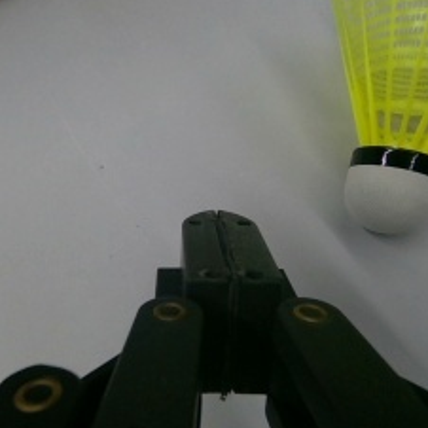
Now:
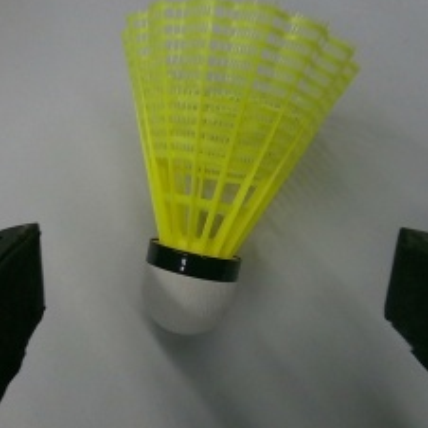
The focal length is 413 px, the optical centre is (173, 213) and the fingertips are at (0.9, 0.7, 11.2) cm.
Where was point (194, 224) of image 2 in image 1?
[407, 127]
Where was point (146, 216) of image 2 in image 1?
[329, 145]
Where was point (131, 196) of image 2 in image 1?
[314, 127]
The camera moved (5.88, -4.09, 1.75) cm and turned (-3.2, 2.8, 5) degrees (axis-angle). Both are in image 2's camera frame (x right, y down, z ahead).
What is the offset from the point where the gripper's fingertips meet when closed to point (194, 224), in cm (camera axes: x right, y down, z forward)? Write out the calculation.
Same point in image 1: (407, 127)
Lens distortion: small
Corrected for the turn = (407, 127) rotated by (3.2, -2.8, -5) degrees = (375, 86)
Parallax in x = 375 - 194 = 181 px
Pixels from centre = 375 - 173 = 202 px
Depth = (focal length × move right - pixels from centre × move ahead) / parallax = (413 × 5.88 - 202 × 1.75) / 181 = (2428.44 - 353.5) / 181 = 2074.94 / 181 = 11.5 cm
Right of the camera = (x - centre x) × depth / focal length = (194 - 173) × 11.5 / 413 = 0.6 cm
Down from the camera = (y - centre y) × depth / focal length = (224 - 213) × 11.5 / 413 = 0.3 cm
From the fingertips = (right, down, depth) - fingertips = (0.6, 0.3, 11.5) - (0.9, 0.7, 11.2) = (-0.3, -0.4, 0.3) cm
Would the fingertips close on that exact spot? yes
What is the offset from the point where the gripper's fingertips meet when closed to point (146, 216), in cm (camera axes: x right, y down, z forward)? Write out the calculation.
Same point in image 1: (329, 145)
Lens distortion: small
Corrected for the turn = (329, 145) rotated by (3.2, -2.8, -5) degrees = (301, 110)
Parallax in x = 301 - 146 = 155 px
Pixels from centre = 301 - 173 = 128 px
Depth = (focal length × move right - pixels from centre × move ahead) / parallax = (413 × 5.88 - 128 × 1.75) / 155 = (2428.44 - 224) / 155 = 2204.44 / 155 = 14.2 cm
Right of the camera = (x - centre x) × depth / focal length = (146 - 173) × 14.2 / 413 = -0.9 cm
Down from the camera = (y - centre y) × depth / focal length = (216 - 213) × 14.2 / 413 = 0.1 cm
From the fingertips = (right, down, depth) - fingertips = (-0.9, 0.1, 14.2) - (0.9, 0.7, 11.2) = (-1.8, -0.6, 3.0) cm
Would the fingertips close on that exact spot? no
